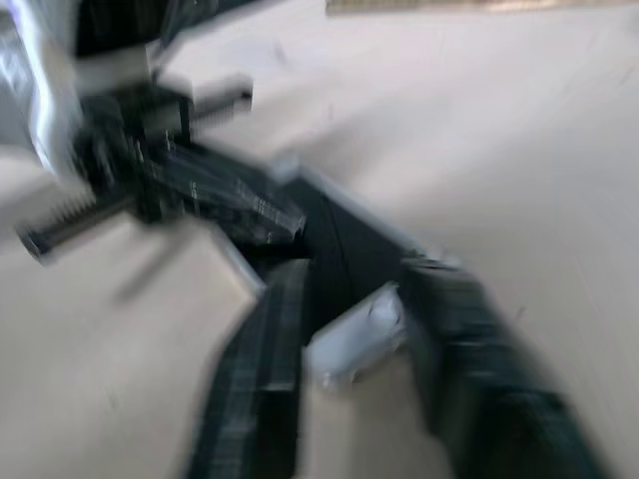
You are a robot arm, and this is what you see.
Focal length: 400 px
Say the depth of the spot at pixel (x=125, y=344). About 140 mm from the camera.
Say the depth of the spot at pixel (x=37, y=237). About 136 mm from the camera.
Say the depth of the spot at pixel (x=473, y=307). About 70 mm from the camera.
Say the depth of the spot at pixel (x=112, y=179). About 149 mm from the camera.
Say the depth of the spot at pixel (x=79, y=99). About 142 mm from the camera.
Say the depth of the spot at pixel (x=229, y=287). About 144 mm from the camera.
